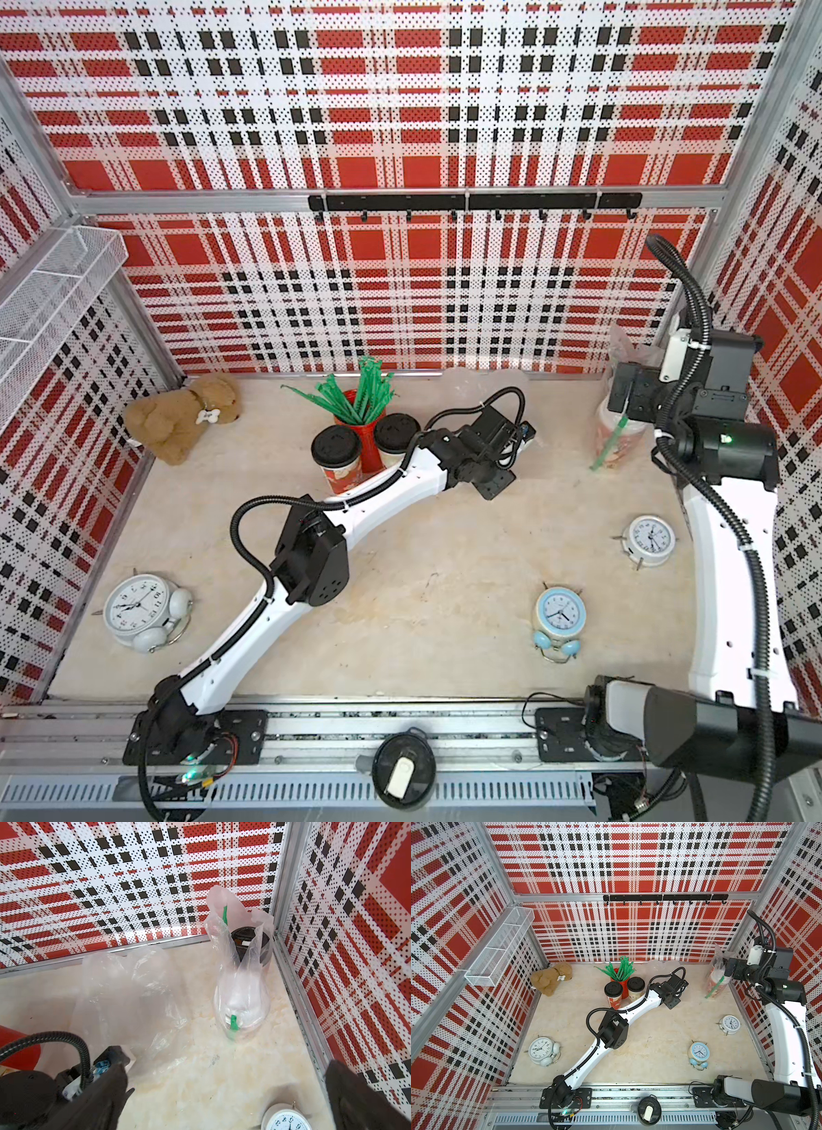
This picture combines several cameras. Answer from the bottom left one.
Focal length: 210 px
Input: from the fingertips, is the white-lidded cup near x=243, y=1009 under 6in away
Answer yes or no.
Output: No.
